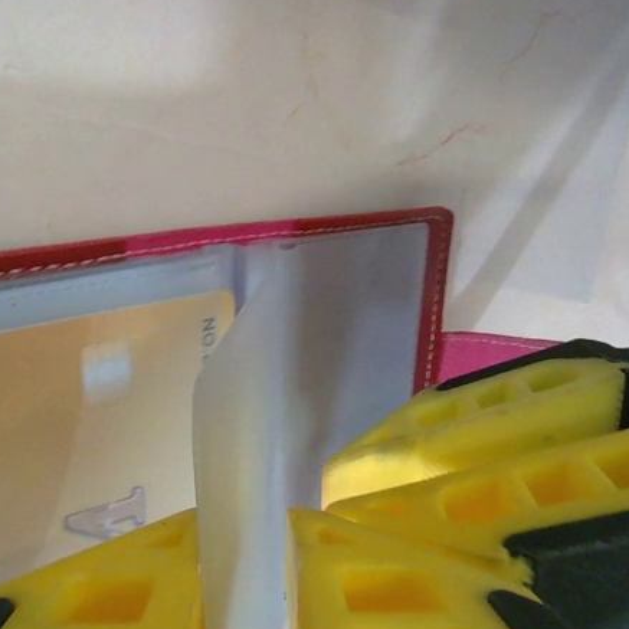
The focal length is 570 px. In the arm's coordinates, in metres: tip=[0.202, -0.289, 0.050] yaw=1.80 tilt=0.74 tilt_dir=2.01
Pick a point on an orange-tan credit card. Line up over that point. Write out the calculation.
Orange-tan credit card: pixel (53, 429)
Spot straight below the gripper: (174, 482)
Gap right in the image ≈ -0.021 m
Gap up in the image ≈ 0.018 m
Image right, in the arm's axes = (cos(yaw), sin(yaw)) = (cos(1.80), sin(1.80)) = (-0.227, 0.974)
Image up, in the arm's axes = (-sin(yaw), cos(yaw)) = (-0.974, -0.227)
Move = gap right × image right + gap up × image up = -0.021 × (-0.227, 0.974) + 0.018 × (-0.974, -0.227) = (-0.013, -0.025) m
Target = tip + move = (0.202, -0.289) + (-0.013, -0.025) = (0.189, -0.314) m
Length of the move = √((-0.013)² + (-0.025)²) = 0.028 m
Lined up before moving (within 0.02 m)? 0.028 ≥ 0.02, so no
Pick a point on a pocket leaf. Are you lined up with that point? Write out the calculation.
Pocket leaf: pixel (249, 370)
Spot straight below the gripper: (174, 482)
Gap right in the image ≈ 0.024 m
Gap up in the image ≈ 0.015 m
Image right, in the arm's axes = (cos(yaw), sin(yaw)) = (cos(1.80), sin(1.80)) = (-0.227, 0.974)
Image up, in the arm's axes = (-sin(yaw), cos(yaw)) = (-0.974, -0.227)
Move = gap right × image right + gap up × image up = 0.024 × (-0.227, 0.974) + 0.015 × (-0.974, -0.227) = (-0.020, 0.020) m
Target = tip + move = (0.202, -0.289) + (-0.020, 0.020) = (0.182, -0.269) m
Length of the move = √((-0.020)² + 0.020²) = 0.028 m
Lined up (within 0.02 m)? 0.028 ≥ 0.02, so no
